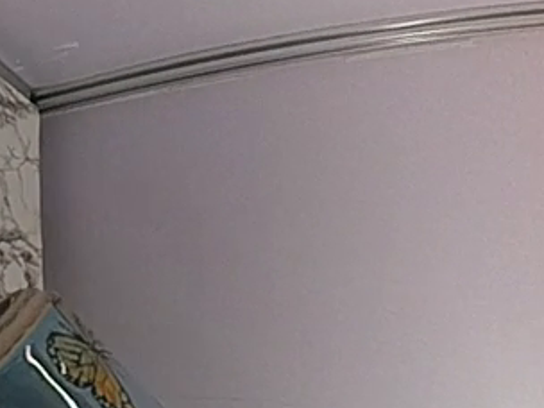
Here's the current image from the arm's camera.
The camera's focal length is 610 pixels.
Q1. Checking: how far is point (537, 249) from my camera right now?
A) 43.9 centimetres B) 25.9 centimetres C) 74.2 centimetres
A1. C

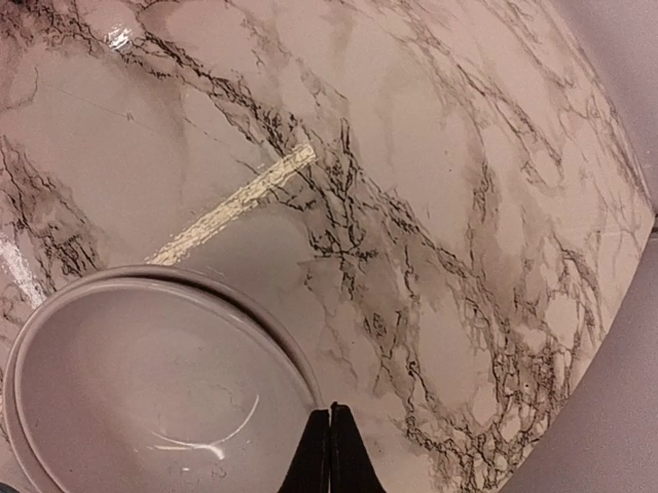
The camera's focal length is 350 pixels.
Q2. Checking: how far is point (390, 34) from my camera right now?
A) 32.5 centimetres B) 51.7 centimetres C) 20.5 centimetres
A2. C

